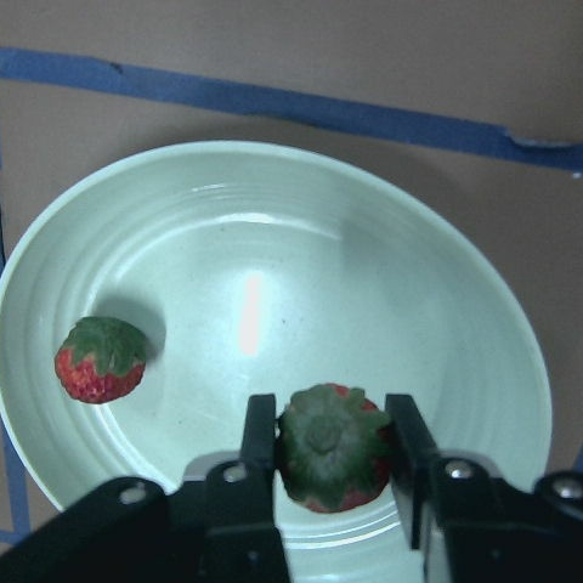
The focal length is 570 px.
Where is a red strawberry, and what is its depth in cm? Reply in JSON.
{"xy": [100, 358], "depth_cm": 19.7}
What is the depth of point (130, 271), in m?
0.20
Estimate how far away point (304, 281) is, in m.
0.19
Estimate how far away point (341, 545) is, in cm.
23.4
